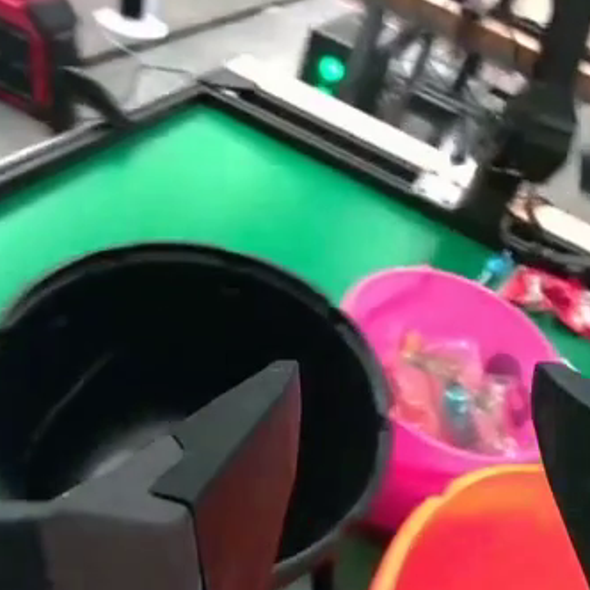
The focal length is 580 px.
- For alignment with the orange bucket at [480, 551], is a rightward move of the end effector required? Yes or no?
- Yes
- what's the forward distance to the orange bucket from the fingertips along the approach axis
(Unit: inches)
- 5.1 inches
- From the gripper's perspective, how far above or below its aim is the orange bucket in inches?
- Down by 6.5 inches
